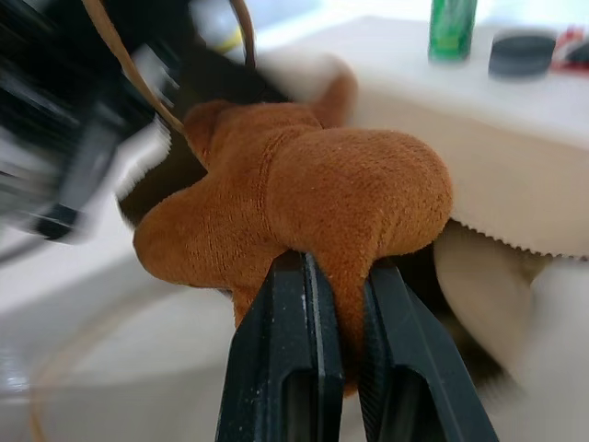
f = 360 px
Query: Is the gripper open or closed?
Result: The gripper is closed on an item held between its fingers.
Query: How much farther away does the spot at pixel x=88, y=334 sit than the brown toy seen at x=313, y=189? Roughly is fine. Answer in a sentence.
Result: The extra depth of the spot at pixel x=88, y=334 over the brown toy seen at x=313, y=189 is 17cm.
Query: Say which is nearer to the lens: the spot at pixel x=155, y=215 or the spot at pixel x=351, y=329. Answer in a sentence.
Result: In this photo, of the spot at pixel x=155, y=215 and the spot at pixel x=351, y=329, the one closer to the camera is the spot at pixel x=351, y=329.
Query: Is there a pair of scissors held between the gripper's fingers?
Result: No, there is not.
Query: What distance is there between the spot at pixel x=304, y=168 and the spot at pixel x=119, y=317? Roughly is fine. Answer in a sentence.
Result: The straight-line distance between the spot at pixel x=304, y=168 and the spot at pixel x=119, y=317 is 22cm.
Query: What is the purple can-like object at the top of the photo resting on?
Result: The can-like object at the top is green rather than purple, and it rests on a pale surface.
